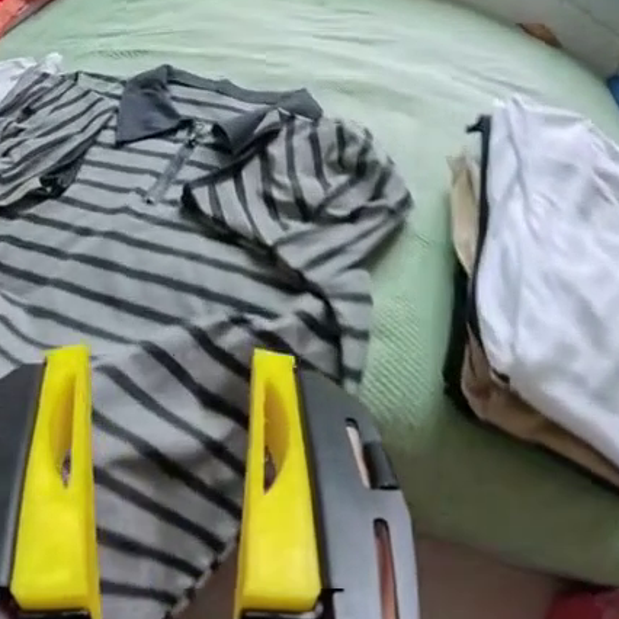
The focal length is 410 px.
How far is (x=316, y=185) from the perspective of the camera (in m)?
0.482

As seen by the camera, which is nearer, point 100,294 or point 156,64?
point 100,294

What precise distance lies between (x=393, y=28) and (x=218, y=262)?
0.912 m

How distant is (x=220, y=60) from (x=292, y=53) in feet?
0.474

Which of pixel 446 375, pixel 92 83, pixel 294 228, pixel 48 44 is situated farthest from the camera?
pixel 48 44

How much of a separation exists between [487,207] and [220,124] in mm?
333

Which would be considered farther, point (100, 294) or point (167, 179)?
point (167, 179)

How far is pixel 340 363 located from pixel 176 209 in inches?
9.75

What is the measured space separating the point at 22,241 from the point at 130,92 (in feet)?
0.996

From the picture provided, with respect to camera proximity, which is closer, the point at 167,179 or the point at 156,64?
the point at 167,179

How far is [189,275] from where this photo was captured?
1.276 feet

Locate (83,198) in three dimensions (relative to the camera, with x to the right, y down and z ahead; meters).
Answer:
(-0.259, -0.142, 0.426)

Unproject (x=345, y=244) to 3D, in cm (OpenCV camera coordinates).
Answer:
(3.9, -6.8, 43.9)

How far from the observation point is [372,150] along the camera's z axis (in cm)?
49.5

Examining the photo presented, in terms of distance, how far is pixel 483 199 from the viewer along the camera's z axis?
0.418 meters

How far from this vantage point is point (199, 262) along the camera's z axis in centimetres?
39.9

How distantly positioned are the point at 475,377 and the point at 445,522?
0.530ft

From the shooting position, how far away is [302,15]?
2.854 feet

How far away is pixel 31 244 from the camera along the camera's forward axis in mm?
382

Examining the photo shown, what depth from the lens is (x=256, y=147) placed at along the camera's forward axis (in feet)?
1.650

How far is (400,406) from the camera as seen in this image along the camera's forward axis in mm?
374

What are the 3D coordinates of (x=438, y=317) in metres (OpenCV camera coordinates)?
(0.136, 0.006, 0.433)

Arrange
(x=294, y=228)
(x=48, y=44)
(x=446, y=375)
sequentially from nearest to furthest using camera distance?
(x=446, y=375) < (x=294, y=228) < (x=48, y=44)
